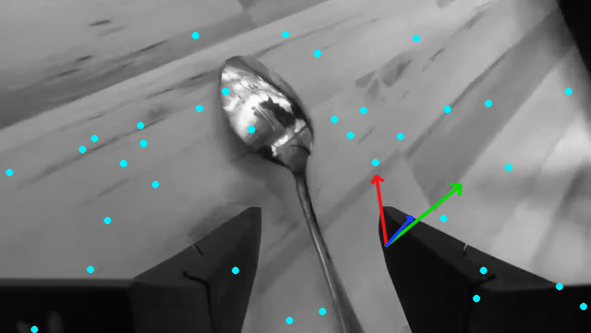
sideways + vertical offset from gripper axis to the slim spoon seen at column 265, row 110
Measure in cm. Left: 2 centimetres and up: 4 centimetres.
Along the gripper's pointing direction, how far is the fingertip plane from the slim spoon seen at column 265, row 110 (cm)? ~2 centimetres.
